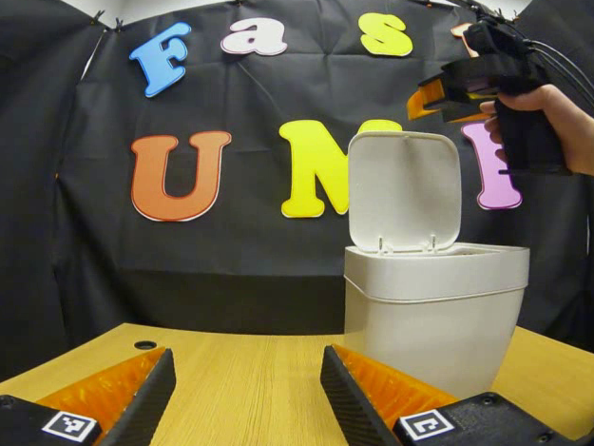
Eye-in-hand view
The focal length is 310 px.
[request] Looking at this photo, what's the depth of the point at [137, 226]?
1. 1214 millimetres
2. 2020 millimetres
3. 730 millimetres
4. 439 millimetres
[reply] 3. 730 millimetres
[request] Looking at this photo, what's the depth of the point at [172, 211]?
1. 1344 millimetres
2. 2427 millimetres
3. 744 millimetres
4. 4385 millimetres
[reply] 3. 744 millimetres
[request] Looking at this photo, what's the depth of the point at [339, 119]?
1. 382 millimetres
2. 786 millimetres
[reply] 2. 786 millimetres
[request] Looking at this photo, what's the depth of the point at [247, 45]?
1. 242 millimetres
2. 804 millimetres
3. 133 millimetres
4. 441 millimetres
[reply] 2. 804 millimetres
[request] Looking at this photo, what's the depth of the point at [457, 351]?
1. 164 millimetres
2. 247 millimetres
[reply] 2. 247 millimetres
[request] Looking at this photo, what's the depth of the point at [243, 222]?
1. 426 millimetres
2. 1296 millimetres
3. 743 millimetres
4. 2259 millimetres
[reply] 3. 743 millimetres
